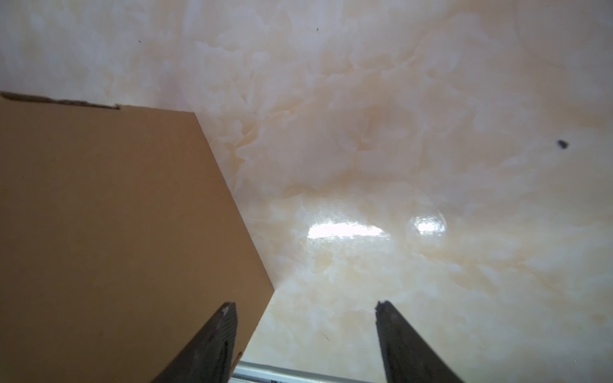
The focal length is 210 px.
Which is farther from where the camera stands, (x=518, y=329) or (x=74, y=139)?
(x=518, y=329)

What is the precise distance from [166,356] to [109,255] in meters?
0.05

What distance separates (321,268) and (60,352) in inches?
5.32

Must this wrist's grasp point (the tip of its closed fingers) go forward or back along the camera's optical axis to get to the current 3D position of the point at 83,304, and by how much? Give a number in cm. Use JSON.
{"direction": "back", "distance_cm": 1.8}

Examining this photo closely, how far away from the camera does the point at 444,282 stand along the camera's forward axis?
0.14 metres

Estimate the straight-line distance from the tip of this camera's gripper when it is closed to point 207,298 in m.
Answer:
0.06

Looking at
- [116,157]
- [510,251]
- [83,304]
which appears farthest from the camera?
[510,251]

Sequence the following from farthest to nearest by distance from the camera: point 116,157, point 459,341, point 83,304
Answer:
point 459,341, point 116,157, point 83,304

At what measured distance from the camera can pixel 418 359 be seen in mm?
63

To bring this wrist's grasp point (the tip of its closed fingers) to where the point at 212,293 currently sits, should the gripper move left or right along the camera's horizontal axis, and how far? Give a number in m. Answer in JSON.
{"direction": "left", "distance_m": 0.054}

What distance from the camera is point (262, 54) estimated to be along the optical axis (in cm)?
13.9

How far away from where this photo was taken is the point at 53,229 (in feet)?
0.25

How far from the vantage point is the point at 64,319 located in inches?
2.80

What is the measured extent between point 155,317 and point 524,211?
0.654 feet

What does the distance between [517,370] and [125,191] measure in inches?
10.27

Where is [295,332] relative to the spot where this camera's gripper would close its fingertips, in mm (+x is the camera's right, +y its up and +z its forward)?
(-7, -66, 97)

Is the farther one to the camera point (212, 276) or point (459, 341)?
point (459, 341)

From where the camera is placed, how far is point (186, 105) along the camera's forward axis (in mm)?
163

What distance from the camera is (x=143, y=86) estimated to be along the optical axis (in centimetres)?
16.9

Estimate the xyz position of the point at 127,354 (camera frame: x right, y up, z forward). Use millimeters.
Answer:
(-69, -59, 83)

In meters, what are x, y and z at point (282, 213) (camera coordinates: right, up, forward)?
(-0.017, -0.015, 0.164)

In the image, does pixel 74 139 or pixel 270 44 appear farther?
pixel 270 44

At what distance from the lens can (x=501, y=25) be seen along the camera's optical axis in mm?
106

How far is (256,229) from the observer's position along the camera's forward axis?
0.572 feet

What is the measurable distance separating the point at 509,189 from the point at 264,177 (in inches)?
5.97

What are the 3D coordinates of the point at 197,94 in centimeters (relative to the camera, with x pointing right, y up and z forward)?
(-7.9, 6.7, 15.8)

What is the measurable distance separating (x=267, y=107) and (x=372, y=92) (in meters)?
0.07
